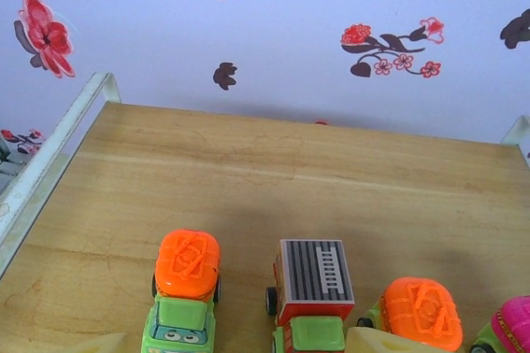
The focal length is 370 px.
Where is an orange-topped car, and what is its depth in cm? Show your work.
Location: (188, 262)
Endpoints: (184, 298), (193, 230)
Apparent size = sqrt((193 - 184)^2 + (298 - 230)^2) = 69 px
Physical size: about 2.8 cm
Distance = focal length * physical size / apparent size = 370 * 2.8 / 69 = 15.0 cm
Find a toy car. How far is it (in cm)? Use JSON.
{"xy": [179, 326], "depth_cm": 13.9}
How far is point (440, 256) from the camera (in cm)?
19.0
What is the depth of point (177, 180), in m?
0.221
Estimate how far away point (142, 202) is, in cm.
21.0
